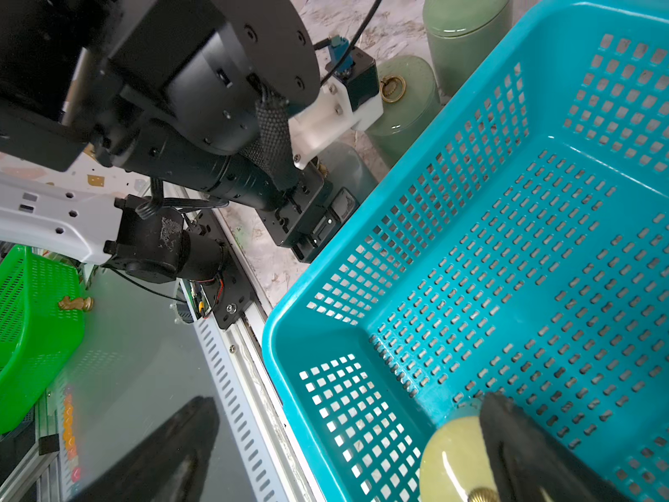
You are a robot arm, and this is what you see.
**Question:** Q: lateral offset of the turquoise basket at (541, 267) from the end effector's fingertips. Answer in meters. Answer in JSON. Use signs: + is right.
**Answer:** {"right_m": 0.169}

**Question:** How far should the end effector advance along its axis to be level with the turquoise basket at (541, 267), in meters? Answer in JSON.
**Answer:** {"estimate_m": 0.156}

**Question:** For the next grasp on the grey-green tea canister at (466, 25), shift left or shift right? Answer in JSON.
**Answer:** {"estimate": "right"}

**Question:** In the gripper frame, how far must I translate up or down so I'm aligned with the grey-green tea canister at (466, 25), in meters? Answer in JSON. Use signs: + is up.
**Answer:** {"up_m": 0.144}

